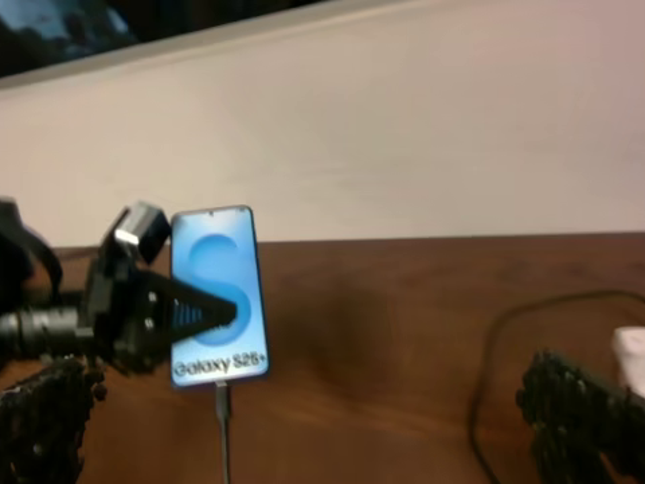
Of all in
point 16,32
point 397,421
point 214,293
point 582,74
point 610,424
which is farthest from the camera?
point 16,32

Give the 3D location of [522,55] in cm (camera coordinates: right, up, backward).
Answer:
(24.2, 22.7, -54.3)

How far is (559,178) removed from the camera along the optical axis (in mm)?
631

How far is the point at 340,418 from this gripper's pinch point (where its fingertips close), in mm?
462

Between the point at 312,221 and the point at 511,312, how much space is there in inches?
13.66

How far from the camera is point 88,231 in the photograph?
0.92m

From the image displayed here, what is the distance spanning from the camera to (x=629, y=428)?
0.222 ft

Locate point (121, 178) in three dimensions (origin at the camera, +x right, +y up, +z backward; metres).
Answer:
(-0.380, 0.121, -0.800)

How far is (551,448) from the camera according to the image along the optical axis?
82mm

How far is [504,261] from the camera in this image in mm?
667

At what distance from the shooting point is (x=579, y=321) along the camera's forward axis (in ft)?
1.83

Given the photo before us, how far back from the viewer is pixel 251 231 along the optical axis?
1.261 ft

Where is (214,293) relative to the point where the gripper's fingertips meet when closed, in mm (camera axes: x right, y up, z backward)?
(-81, -7, -253)

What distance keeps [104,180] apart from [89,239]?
0.620 ft

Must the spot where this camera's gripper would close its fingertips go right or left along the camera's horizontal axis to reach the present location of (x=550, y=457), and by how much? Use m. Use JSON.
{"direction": "right", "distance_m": 0.049}

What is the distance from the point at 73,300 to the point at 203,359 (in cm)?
10.7

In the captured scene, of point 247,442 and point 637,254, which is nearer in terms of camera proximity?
point 247,442

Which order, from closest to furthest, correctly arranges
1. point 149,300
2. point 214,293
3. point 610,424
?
point 610,424 < point 149,300 < point 214,293

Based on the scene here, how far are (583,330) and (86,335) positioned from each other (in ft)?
1.79

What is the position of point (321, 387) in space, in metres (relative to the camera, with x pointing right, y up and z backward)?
(-0.002, -0.187, -0.560)

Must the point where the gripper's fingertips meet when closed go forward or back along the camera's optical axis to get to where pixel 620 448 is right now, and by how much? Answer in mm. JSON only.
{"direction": "back", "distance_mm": 27}

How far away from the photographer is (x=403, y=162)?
2.175ft

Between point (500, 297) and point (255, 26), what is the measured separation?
50.4 centimetres

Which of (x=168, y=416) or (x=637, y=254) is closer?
(x=168, y=416)

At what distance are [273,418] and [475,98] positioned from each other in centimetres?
48.7

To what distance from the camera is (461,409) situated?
1.645 ft
